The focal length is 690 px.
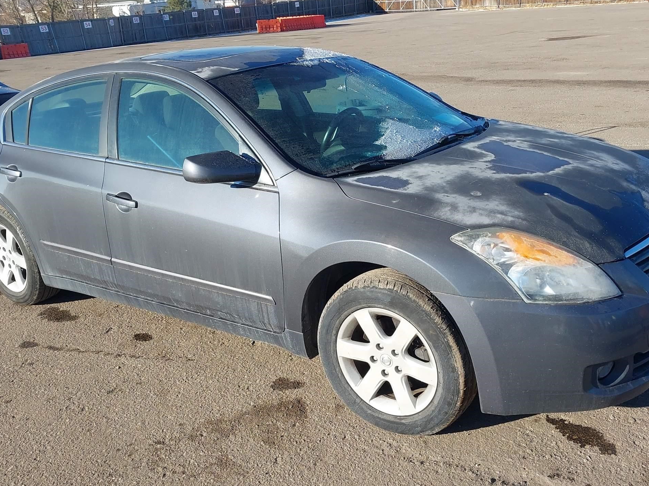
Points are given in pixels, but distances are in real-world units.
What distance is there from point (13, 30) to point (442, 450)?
43063 mm

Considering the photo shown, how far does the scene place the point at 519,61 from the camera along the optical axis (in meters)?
16.6

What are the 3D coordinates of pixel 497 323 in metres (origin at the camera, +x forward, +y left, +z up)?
(2.65, -0.67, -0.31)

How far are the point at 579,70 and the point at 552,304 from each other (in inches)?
504

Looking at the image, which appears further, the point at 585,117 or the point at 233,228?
the point at 585,117

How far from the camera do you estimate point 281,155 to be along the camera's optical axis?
3316mm

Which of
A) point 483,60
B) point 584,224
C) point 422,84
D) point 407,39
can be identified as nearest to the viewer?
point 584,224

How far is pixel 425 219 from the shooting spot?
2.85m

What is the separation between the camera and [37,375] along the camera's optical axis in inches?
152

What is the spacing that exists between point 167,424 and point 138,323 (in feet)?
4.08

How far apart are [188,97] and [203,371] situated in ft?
4.85

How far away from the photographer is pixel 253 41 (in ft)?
110

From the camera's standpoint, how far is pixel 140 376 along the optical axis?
3.76 m

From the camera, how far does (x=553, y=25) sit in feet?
96.9

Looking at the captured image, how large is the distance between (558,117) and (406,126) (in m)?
6.29

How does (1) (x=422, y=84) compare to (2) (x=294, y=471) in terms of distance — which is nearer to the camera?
(2) (x=294, y=471)

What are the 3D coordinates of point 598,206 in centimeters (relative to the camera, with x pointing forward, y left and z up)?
(295, -119, 16)

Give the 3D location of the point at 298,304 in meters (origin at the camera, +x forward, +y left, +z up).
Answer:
(3.20, 0.12, -0.28)

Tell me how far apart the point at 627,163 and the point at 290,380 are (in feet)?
6.82

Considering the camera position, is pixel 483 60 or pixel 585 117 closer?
pixel 585 117

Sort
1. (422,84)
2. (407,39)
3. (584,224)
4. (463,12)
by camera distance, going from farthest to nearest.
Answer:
(463,12)
(407,39)
(422,84)
(584,224)

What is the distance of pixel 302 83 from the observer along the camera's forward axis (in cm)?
387

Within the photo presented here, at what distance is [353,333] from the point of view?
3.13 meters
